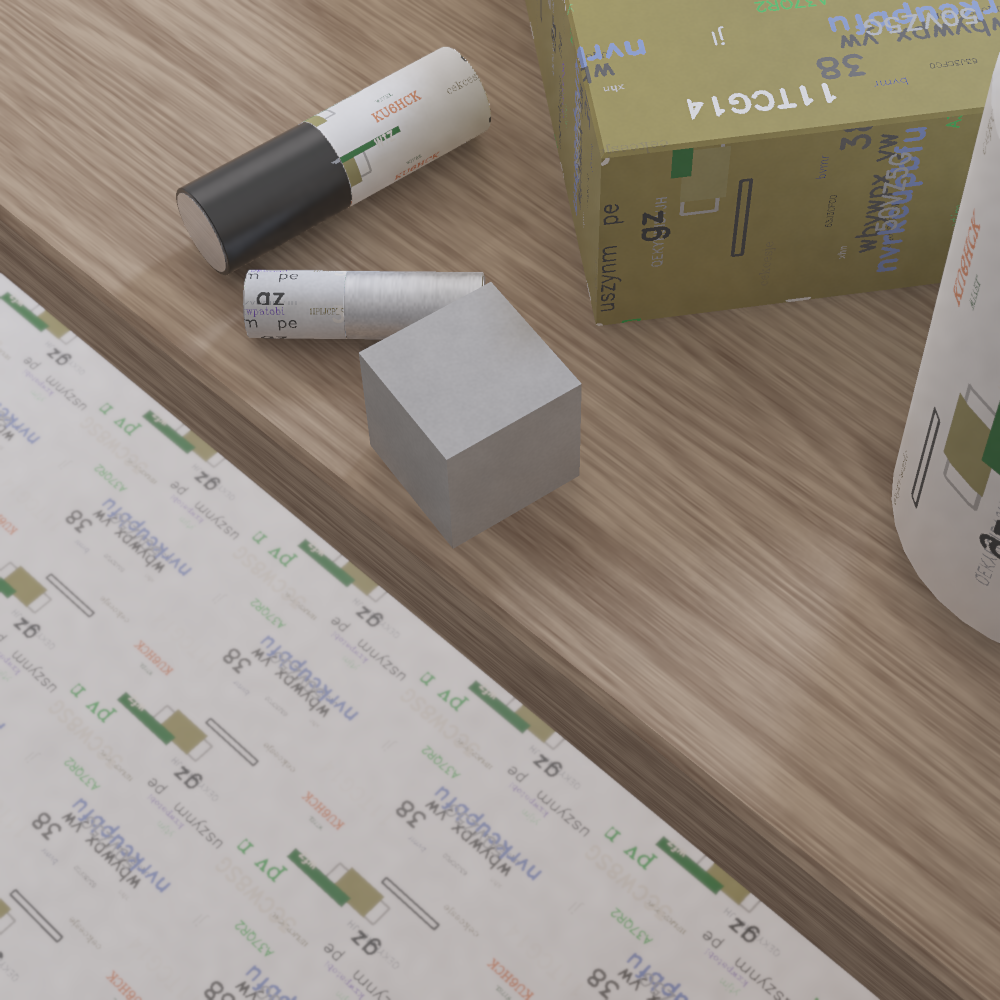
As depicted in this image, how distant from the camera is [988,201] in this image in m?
0.32

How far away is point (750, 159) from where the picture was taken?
1.302 ft

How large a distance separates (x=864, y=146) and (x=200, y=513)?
3.242ft

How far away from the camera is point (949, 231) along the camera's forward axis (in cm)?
42.4

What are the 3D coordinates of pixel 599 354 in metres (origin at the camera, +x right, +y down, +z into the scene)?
(0.021, -0.031, 0.430)

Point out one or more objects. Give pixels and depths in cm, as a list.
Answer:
- cube [472, 413]: 38.4 cm

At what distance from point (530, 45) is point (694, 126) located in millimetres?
100

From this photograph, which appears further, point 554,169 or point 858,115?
point 554,169

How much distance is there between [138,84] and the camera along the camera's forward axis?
477mm

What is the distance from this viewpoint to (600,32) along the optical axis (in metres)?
0.41

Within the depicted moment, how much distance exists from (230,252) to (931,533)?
0.16 m

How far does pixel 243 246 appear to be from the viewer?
0.43 m

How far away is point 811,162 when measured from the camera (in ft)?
1.31

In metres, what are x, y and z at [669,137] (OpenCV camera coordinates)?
(0.033, -0.070, 0.392)

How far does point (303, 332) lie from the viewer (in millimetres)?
426

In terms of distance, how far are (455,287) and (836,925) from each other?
0.15 meters

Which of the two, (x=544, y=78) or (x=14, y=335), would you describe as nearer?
(x=544, y=78)

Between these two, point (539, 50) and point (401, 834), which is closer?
point (539, 50)
